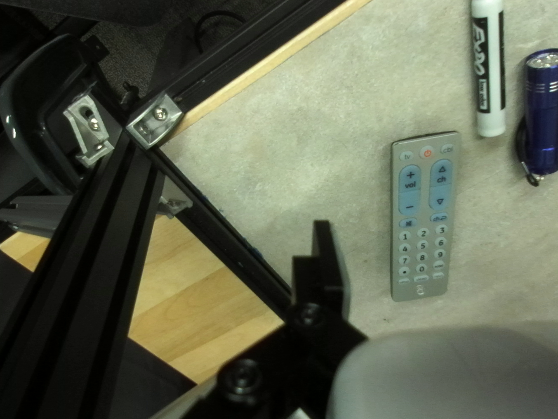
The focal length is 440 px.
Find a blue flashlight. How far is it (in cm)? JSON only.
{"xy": [544, 116], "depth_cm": 29.7}
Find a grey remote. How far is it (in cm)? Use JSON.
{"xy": [424, 219], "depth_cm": 33.7}
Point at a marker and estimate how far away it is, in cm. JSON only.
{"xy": [489, 69], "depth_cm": 27.7}
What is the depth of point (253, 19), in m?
0.269
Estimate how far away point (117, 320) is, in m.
0.188
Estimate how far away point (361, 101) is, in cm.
30.0
